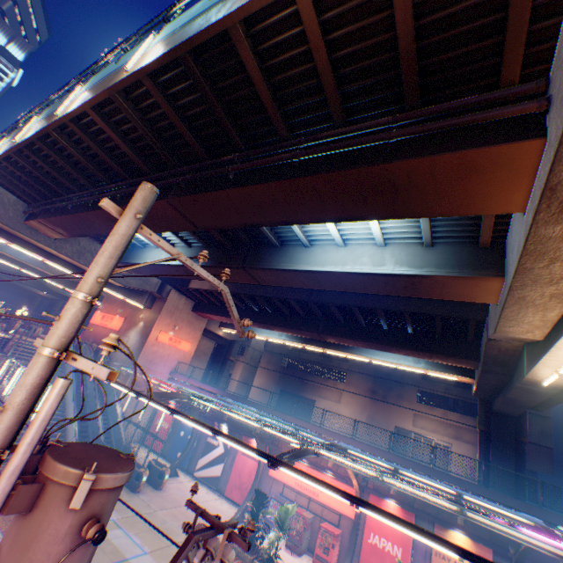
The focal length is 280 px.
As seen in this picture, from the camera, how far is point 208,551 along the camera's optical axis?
170 inches

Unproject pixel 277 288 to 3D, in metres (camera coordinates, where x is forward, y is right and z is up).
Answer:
(23.64, -0.33, -0.55)

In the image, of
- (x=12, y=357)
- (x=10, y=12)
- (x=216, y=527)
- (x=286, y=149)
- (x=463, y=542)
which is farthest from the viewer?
(x=10, y=12)

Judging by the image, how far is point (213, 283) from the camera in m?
4.35

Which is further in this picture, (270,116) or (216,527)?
(270,116)

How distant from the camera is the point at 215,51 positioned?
7262 mm

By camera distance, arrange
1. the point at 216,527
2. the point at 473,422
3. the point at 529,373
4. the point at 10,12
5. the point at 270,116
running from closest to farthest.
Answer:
the point at 216,527 → the point at 270,116 → the point at 529,373 → the point at 473,422 → the point at 10,12

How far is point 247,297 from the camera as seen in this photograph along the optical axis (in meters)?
26.5

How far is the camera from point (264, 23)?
6.43 m

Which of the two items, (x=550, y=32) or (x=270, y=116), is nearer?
(x=550, y=32)

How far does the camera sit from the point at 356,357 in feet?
91.3

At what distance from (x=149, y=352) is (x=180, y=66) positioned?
1042 inches

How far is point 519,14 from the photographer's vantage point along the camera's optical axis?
15.7ft

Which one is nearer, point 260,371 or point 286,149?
point 286,149

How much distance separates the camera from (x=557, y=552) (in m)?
7.12

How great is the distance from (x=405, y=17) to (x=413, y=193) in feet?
11.5

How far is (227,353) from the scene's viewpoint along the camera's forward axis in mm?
40094

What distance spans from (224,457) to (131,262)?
17365mm

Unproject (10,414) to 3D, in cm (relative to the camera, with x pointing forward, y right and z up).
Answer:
(230, -221, -109)

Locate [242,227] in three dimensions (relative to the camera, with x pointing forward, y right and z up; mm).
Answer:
(11422, -1588, 2195)

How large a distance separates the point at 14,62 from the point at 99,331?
90.3 metres

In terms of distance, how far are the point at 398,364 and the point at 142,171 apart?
24.3m

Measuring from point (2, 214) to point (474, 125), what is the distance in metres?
26.6
